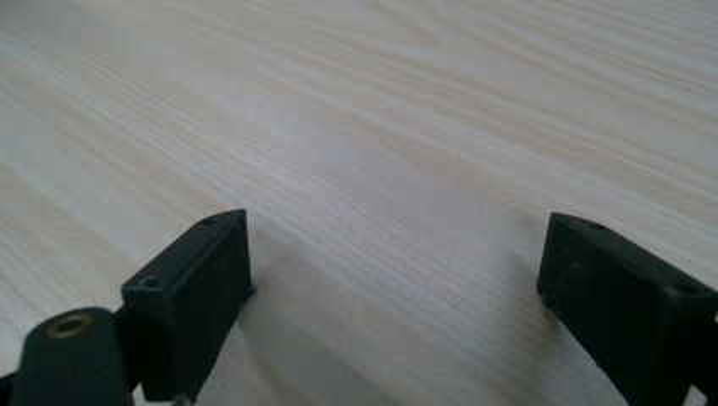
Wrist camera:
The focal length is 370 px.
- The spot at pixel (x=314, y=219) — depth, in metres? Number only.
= 0.116
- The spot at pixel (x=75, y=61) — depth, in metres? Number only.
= 0.149
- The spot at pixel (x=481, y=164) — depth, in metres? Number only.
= 0.126
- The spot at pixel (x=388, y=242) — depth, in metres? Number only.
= 0.113
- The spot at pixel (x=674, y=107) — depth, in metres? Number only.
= 0.138
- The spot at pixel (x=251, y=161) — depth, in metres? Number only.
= 0.126
